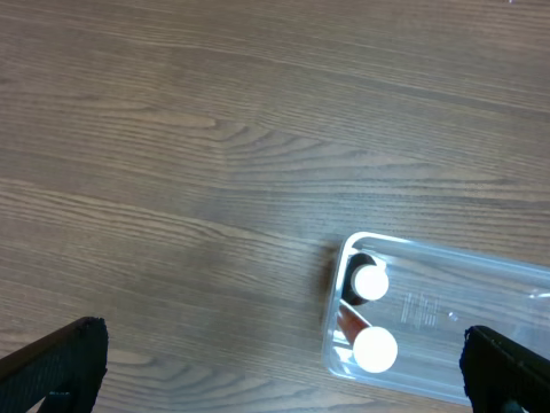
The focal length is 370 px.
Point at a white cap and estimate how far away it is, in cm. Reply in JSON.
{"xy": [375, 344], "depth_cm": 28.7}
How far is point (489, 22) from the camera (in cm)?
48.2
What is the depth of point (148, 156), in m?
0.441
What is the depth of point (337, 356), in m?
0.419
